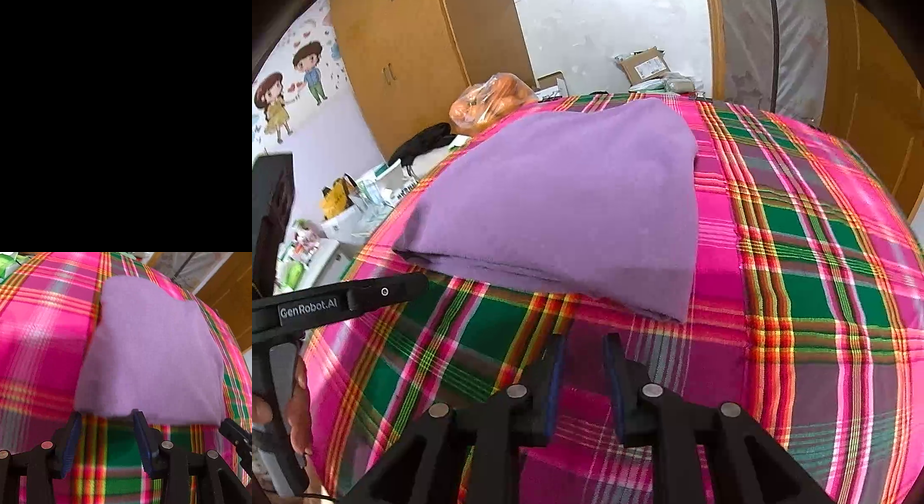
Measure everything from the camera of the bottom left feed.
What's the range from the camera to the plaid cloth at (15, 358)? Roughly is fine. 12 centimetres from the camera.
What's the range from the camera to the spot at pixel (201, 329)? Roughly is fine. 24 centimetres from the camera.
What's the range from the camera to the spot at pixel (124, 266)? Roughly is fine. 33 centimetres from the camera.
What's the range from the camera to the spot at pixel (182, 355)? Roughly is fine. 17 centimetres from the camera.
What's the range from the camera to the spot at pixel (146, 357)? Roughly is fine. 14 centimetres from the camera.
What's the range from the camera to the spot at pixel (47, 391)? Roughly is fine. 12 centimetres from the camera.
